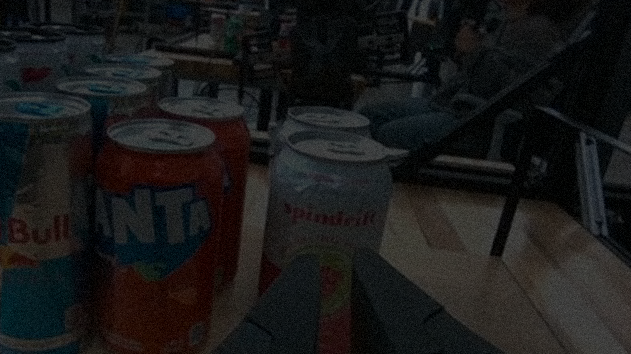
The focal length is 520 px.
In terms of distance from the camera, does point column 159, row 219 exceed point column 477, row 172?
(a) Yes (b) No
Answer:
(b)
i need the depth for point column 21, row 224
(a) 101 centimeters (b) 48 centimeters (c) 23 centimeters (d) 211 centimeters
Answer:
(c)
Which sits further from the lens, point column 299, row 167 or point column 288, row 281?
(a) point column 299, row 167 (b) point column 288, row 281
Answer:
(a)
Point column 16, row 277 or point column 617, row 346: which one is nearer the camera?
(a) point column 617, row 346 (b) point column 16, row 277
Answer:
(b)
